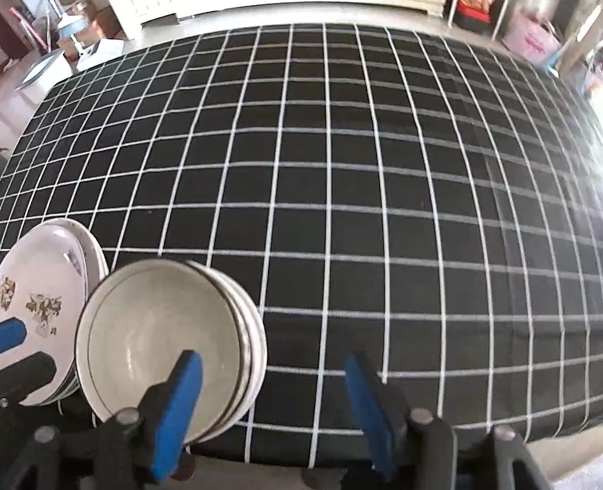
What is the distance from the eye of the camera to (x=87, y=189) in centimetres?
29.7

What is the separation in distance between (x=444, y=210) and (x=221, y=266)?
0.214 meters

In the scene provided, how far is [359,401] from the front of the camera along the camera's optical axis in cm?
9.4

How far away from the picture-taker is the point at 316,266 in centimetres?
25.1

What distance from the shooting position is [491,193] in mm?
276

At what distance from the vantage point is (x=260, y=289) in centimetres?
24.5

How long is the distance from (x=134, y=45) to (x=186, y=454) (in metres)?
1.828

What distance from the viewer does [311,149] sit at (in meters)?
0.298

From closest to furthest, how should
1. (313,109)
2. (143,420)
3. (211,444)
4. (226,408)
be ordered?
(143,420) < (226,408) < (211,444) < (313,109)

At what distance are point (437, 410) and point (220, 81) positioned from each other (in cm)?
43.7

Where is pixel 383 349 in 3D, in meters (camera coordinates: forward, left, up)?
(0.224, -0.067, -0.081)

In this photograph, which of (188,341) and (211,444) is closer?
(188,341)

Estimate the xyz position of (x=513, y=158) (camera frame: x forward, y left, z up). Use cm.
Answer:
(29.5, -26.2, 11.3)

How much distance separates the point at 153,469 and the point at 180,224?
0.245m

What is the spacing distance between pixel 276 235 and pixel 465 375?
8.06 inches

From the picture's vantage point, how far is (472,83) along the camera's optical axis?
34.7 centimetres

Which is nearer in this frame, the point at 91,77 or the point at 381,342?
the point at 381,342

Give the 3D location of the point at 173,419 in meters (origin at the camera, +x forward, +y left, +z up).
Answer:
(0.073, 0.037, -0.051)

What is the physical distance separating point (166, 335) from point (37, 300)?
19.5 cm

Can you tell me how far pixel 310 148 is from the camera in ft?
0.979

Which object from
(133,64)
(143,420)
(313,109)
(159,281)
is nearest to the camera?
(143,420)

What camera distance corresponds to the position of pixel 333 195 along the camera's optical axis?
27.7cm

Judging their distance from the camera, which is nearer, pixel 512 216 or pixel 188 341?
pixel 188 341
